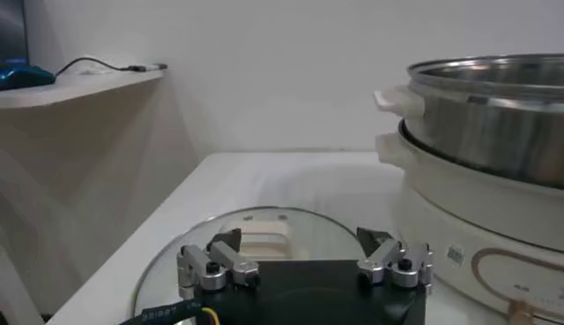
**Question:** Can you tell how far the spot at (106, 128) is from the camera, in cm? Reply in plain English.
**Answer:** It's roughly 75.2 cm from the lens.

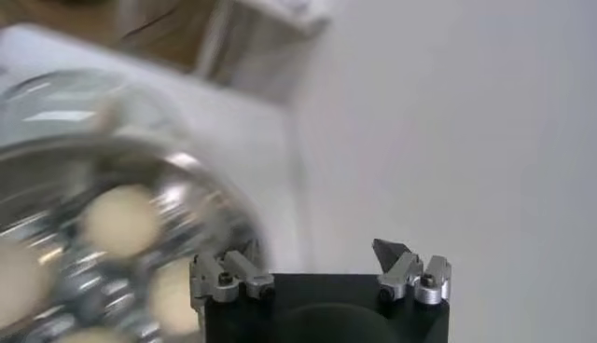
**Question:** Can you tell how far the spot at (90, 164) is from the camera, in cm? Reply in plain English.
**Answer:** It's roughly 33.7 cm from the lens.

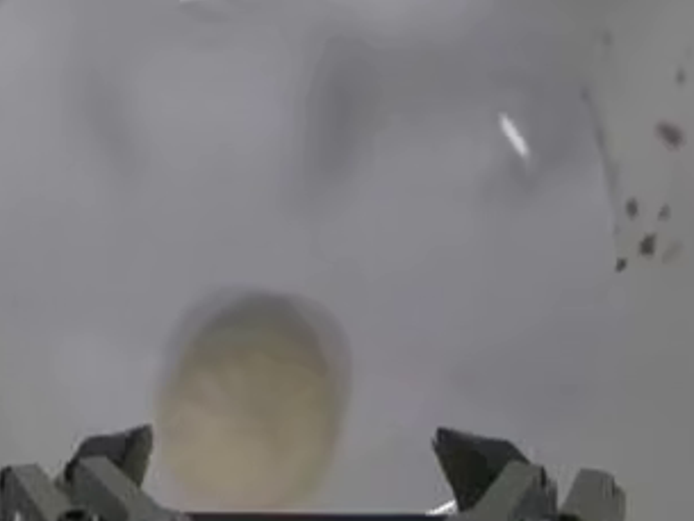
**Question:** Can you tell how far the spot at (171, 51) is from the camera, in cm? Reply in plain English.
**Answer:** It's roughly 32.4 cm from the lens.

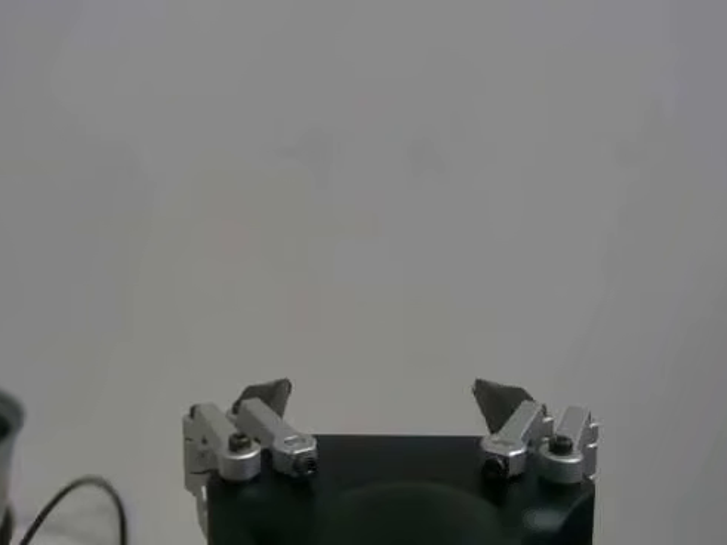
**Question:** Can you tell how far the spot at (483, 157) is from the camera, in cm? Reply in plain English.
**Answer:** It's roughly 45.7 cm from the lens.

